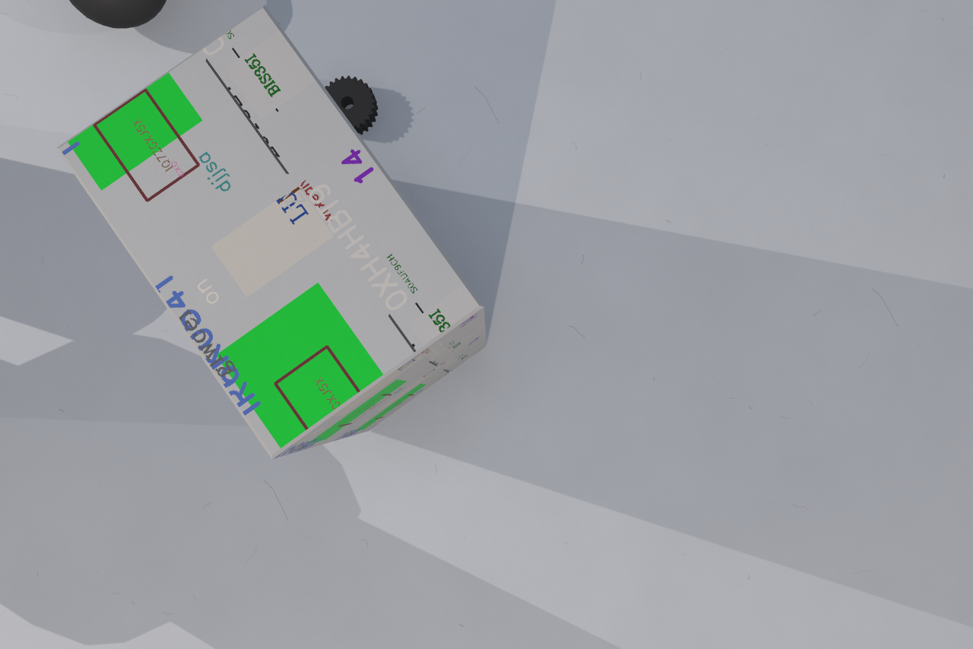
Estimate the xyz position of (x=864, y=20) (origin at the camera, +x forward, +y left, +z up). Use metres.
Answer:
(0.369, -0.164, 0.132)

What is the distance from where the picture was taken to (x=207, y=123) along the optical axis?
0.20 m

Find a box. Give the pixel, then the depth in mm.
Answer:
(277, 240), 201 mm

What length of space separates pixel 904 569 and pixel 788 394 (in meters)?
0.09

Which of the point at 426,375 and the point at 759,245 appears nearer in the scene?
the point at 426,375

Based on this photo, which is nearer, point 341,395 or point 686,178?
point 341,395

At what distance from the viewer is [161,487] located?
35.3 centimetres

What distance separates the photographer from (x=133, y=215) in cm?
20.1

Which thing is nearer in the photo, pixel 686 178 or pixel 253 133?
pixel 253 133

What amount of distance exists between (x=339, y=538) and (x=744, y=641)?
0.563 ft

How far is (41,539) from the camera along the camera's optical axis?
1.154ft

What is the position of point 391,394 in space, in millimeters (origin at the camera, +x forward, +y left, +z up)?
(255, 29, -21)

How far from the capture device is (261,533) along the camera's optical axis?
35.2cm

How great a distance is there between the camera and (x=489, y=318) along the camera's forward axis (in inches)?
14.12

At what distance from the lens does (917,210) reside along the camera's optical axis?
0.36m

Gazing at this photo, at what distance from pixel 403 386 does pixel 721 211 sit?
0.18 metres

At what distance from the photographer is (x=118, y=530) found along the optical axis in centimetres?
35.2

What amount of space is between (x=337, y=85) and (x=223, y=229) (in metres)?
0.17
